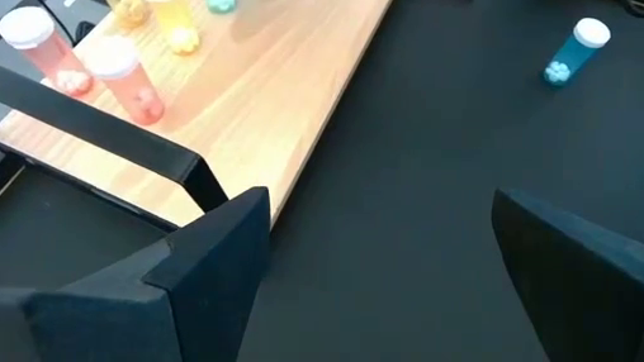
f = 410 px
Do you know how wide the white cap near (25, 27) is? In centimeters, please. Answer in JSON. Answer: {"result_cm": 2.7}
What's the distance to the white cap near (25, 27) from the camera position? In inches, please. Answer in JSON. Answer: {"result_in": 9.3}
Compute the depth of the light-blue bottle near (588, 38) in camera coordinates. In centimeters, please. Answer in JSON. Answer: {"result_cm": 32.8}
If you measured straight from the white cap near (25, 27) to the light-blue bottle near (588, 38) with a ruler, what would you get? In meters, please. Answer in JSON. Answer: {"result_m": 0.394}
